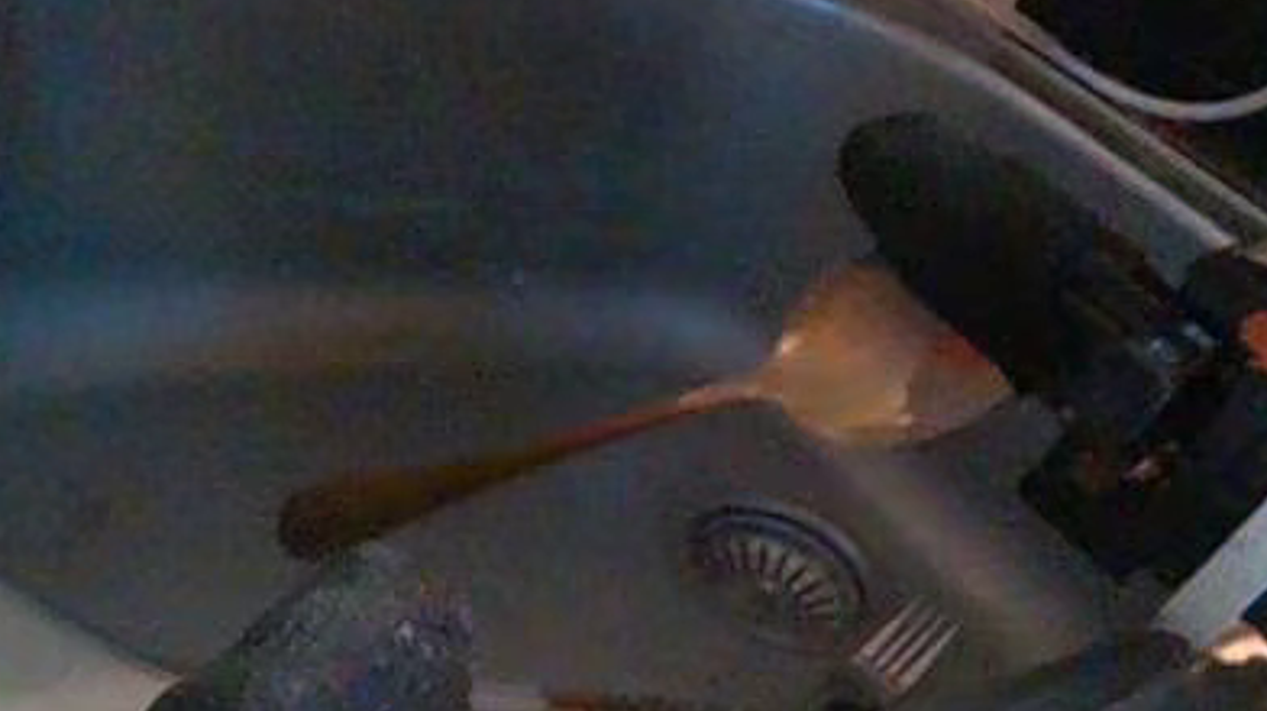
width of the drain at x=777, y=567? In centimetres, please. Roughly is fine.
9 cm.
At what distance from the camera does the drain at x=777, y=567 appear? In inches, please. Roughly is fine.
23 in.
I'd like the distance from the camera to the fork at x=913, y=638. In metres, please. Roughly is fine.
0.57 m.
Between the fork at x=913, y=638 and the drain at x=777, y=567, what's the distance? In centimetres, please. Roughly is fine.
7 cm.
